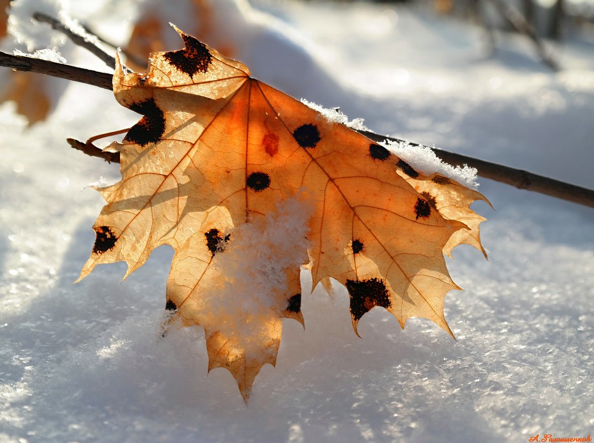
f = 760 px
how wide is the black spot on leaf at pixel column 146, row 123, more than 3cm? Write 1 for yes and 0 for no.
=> 0
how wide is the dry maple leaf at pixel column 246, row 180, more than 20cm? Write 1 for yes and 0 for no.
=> 0
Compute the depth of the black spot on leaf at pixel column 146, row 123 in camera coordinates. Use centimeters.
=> It's roughly 19.8cm from the lens.
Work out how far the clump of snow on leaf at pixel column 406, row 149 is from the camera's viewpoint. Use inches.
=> Close to 8.1in.
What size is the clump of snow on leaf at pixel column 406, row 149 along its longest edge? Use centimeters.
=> close to 5.4cm
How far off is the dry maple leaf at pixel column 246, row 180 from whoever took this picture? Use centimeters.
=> Roughly 20.7cm from the viewpoint.
